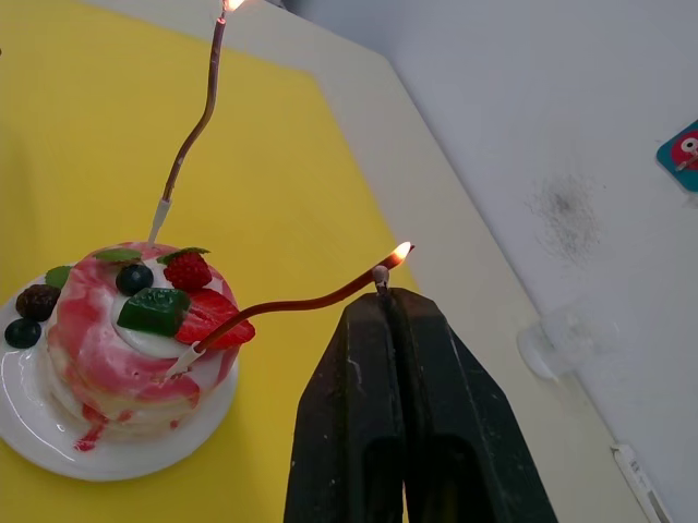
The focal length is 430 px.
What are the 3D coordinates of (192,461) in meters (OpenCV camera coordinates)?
(-0.082, 0.107, 0.231)

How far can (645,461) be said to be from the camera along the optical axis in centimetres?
54.3

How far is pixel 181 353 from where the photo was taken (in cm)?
18.2

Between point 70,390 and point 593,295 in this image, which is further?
point 593,295

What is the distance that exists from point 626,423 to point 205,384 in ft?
1.945

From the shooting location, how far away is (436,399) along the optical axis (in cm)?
6.3

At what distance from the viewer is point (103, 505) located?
0.652 feet

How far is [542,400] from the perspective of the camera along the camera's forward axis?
505mm

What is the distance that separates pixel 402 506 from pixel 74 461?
0.194m

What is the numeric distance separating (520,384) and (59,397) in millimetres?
461

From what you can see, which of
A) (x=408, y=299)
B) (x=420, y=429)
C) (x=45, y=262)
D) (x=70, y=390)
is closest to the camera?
(x=420, y=429)

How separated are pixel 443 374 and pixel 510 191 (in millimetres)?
698

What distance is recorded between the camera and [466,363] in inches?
2.80

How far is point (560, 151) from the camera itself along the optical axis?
0.645 metres

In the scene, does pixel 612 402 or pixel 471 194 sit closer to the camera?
pixel 612 402

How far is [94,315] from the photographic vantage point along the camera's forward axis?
174 mm

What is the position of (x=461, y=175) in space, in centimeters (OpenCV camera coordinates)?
(21.4, -16.1, 77.3)

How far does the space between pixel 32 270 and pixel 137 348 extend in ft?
0.368

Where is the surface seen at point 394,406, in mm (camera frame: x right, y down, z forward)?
(7, 21, 62)

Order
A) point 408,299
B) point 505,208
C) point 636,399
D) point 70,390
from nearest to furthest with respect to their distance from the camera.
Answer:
point 408,299
point 70,390
point 636,399
point 505,208

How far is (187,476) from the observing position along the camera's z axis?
0.739ft

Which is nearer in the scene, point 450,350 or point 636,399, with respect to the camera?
point 450,350

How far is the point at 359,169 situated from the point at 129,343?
1.341ft
